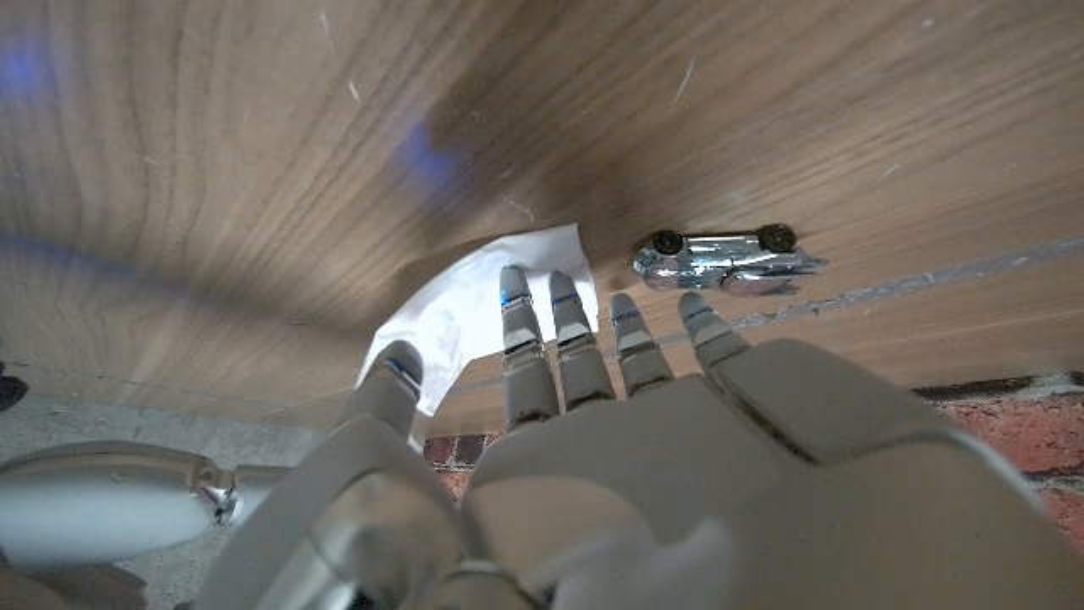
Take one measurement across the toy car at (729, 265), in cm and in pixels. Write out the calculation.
Real size ≈ 2.5 cm
Edges: (728, 233), (731, 292)
Apparent size = √((731 - 728)² + (292 - 233)²) = 59 px
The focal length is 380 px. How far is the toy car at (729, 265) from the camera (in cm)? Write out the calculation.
Depth = focal length · real size / apparent size = 380 · 2.5 / 59 = 16.1 cm
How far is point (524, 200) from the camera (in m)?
0.152
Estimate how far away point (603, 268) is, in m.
0.194
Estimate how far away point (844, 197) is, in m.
0.145
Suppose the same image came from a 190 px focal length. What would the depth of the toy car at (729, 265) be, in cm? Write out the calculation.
Depth = focal length · real size / apparent size = 190 · 2.5 / 59 = 8.1 cm
